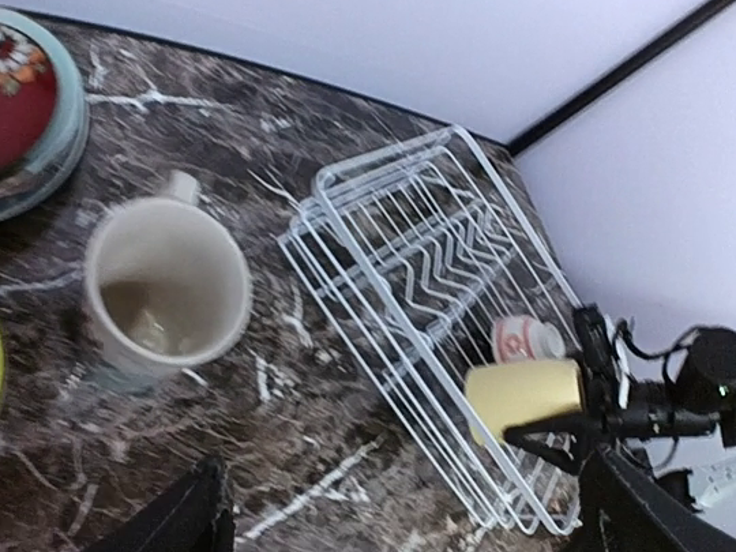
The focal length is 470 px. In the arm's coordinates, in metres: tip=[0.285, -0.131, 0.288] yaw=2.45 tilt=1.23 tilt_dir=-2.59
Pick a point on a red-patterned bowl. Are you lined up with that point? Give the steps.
Red-patterned bowl: at (14, 74)
Where the gripper would land, going straight down: (140, 502)
Error right in the picture ≈ -0.216 m
Error up in the picture ≈ 0.251 m
Picture right, in the arm's axes = (cos(yaw), sin(yaw)) = (cos(2.45), sin(2.45)) = (-0.770, 0.638)
Picture up, in the arm's axes = (-sin(yaw), cos(yaw)) = (-0.638, -0.770)
Move = error right · picture right + error up · picture up = -0.216 · (-0.770, 0.638) + 0.251 · (-0.638, -0.770) = (0.006, -0.331) m
Goal = tip + move = (0.285, -0.131) + (0.006, -0.331) = (0.291, -0.462) m
Distance to move = √(0.006² + (-0.331)²) = 0.331 m
Lined up (within 0.02 m)? 0.331 ≥ 0.02, so no
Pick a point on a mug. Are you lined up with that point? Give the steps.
Mug: at (168, 278)
Where the gripper would land, going straight down: (140, 502)
Error right in the picture ≈ -0.029 m, after correcting for the viewing angle (in raw pixels, the point is right of the landing spot)
Error up in the picture ≈ 0.140 m
Picture right, in the arm's axes = (cos(yaw), sin(yaw)) = (cos(2.45), sin(2.45)) = (-0.770, 0.638)
Picture up, in the arm's axes = (-sin(yaw), cos(yaw)) = (-0.638, -0.770)
Move = error right · picture right + error up · picture up = -0.029 · (-0.770, 0.638) + 0.140 · (-0.638, -0.770) = (-0.067, -0.126) m
Goal = tip + move = (0.285, -0.131) + (-0.067, -0.126) = (0.218, -0.257) m
Distance to move = √((-0.067)² + (-0.126)²) = 0.143 m
Lined up (within 0.02 m)? 0.143 ≥ 0.02, so no
